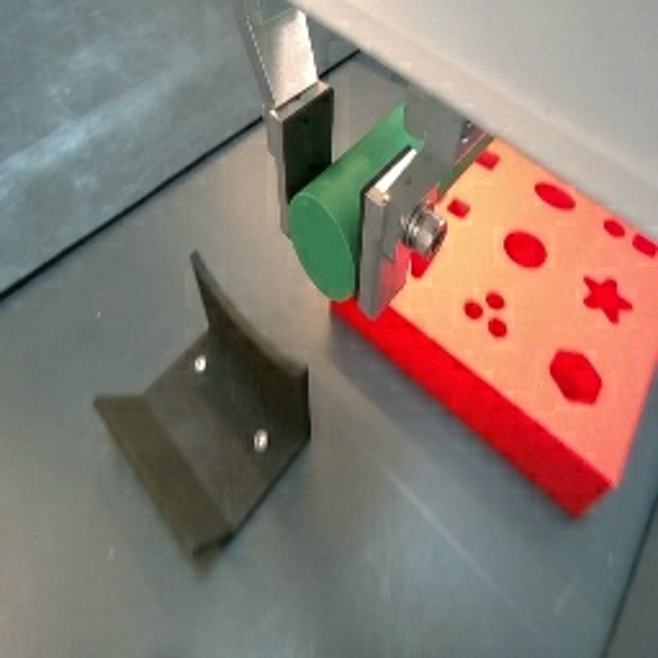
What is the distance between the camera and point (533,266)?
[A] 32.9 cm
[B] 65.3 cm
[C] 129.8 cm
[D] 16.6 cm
[A] 32.9 cm

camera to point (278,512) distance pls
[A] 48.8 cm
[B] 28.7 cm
[B] 28.7 cm

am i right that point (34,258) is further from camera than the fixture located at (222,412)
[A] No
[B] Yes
[B] Yes

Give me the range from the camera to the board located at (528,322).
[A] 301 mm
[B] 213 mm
[A] 301 mm

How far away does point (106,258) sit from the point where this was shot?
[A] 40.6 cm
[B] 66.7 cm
[A] 40.6 cm

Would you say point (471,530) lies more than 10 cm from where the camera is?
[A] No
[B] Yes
[B] Yes

